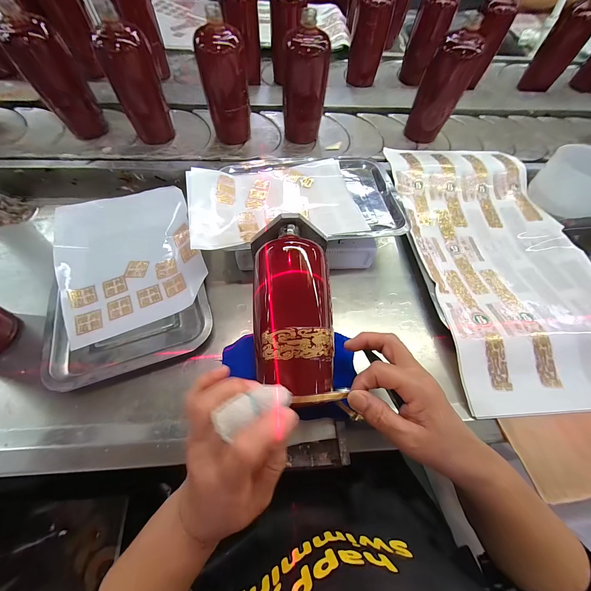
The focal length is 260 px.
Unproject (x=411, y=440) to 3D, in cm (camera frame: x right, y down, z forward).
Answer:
(9.2, 11.5, 20.3)

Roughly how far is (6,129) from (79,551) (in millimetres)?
786

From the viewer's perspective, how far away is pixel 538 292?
0.403m

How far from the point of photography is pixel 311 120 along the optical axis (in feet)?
1.730

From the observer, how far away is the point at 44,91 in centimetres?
45.3

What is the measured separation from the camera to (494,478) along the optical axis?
7.84 inches

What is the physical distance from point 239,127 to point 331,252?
0.351m

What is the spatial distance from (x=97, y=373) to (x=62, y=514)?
266 mm

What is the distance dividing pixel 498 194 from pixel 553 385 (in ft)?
1.256

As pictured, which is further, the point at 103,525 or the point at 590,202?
the point at 590,202

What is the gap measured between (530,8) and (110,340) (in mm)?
2042

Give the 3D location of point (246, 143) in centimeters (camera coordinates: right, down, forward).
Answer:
(-10.6, -32.6, 55.0)

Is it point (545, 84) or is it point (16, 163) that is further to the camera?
point (545, 84)

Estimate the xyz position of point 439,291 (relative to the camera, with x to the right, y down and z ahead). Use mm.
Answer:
(216, -6, 382)

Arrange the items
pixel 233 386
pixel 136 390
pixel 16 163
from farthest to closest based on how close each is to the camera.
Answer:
pixel 16 163
pixel 136 390
pixel 233 386

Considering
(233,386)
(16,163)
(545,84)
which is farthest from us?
(545,84)

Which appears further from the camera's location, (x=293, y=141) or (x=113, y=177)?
(x=293, y=141)

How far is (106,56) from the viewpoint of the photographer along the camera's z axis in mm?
414

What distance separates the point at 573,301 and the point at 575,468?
24.5cm

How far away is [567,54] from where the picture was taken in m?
0.647

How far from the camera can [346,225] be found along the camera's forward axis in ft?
1.318

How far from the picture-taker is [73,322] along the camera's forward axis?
13.91 inches

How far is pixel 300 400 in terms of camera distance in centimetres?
23.2
